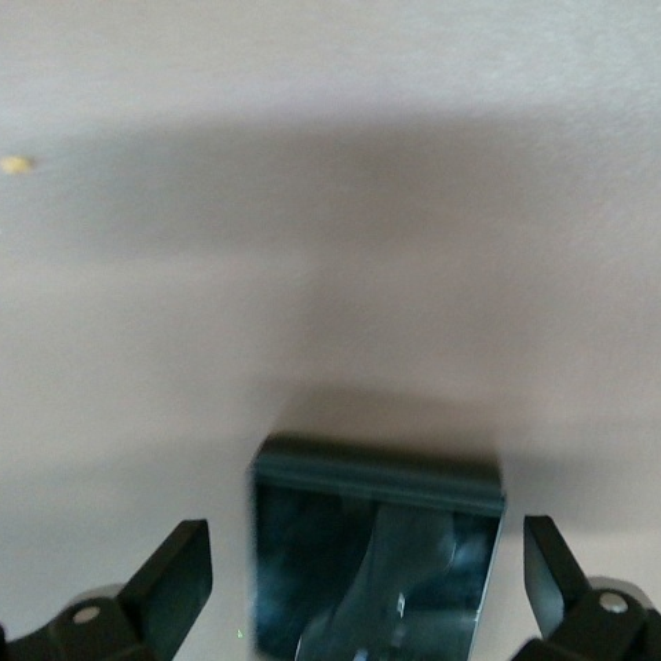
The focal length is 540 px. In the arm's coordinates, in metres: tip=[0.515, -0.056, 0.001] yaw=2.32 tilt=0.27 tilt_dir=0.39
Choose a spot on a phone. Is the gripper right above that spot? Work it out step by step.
Phone: pixel (373, 565)
Where the gripper would land: (367, 526)
Gap right in the image ≈ 0.003 m
Gap up in the image ≈ -0.003 m
Image right, in the arm's axes = (cos(yaw), sin(yaw)) = (cos(2.32), sin(2.32)) = (-0.681, 0.732)
Image up, in the arm's axes = (-sin(yaw), cos(yaw)) = (-0.732, -0.681)
Move = gap right × image right + gap up × image up = 0.003 × (-0.681, 0.732) + (-0.003) × (-0.732, -0.681) = (0.000, 0.004) m
Goal = tip + move = (0.515, -0.056) + (0.000, 0.004) = (0.515, -0.052) m
Distance to move = √(0.000² + 0.004²) = 0.004 m
Lined up (within 0.02 m)? 0.004 < 0.02, so yes
